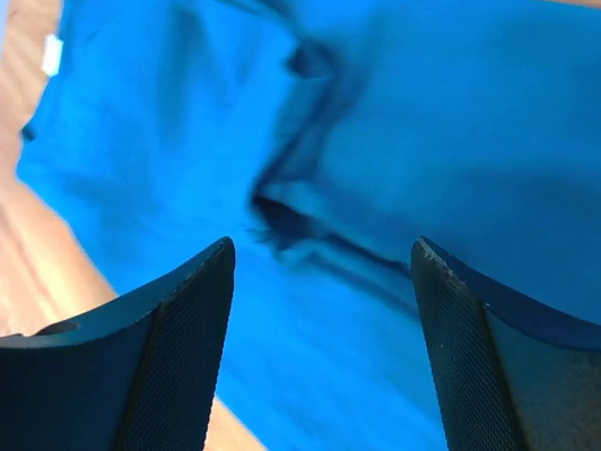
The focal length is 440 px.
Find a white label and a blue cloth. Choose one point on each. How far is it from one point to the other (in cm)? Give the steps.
White label: at (54, 45), depth ~ 31.7 cm
Blue cloth: at (321, 111), depth ~ 17.5 cm
Difference across the image ~ 21.1 cm
Depth difference = 31.7 - 17.5 = 14.2 cm
Total distance = sqrt(difference across the image**2 + depth difference**2) = sqrt(21.1**2 + 14.2**2) = 25.4 cm
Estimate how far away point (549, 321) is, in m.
0.08
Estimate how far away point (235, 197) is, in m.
0.18
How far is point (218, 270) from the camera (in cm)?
12.8
